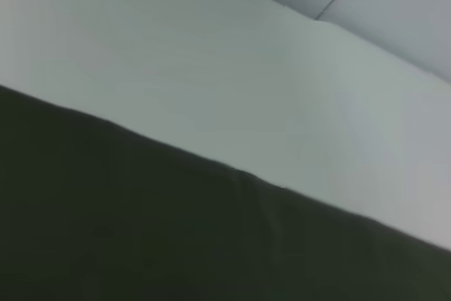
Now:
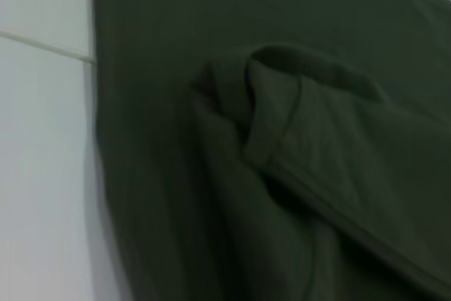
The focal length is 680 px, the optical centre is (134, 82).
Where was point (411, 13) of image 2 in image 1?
[253, 218]
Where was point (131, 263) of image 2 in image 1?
out of view
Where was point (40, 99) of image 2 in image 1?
out of view
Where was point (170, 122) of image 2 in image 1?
out of view
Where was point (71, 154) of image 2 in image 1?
out of view
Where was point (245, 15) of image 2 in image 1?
[54, 248]
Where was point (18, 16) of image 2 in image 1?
out of view
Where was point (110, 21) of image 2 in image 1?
out of view
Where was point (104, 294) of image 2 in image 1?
out of view
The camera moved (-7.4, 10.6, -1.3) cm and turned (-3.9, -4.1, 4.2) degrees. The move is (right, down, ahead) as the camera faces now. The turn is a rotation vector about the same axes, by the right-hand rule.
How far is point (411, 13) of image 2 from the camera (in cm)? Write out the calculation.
In image 1: (253, 218)
Lens distortion: small
Without the rotation = (253, 218) rotated by (3.9, 4.1, -4.2) degrees = (310, 161)
Shift in y = 161 - 13 = 148 px
Pixels from centre = 161 - 82 = 79 px
Depth = (focal length · move down - pixels from centre · move ahead) / shift = (680 · 10.6 - 79 · (-1.3)) / 148 = (7208 - (-102.7)) / 148 = 7310.7 / 148 = 49.4 cm
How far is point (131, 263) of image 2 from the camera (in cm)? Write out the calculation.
In image 1: out of view, so can't triangulate
Depth ≈ 22.9 cm
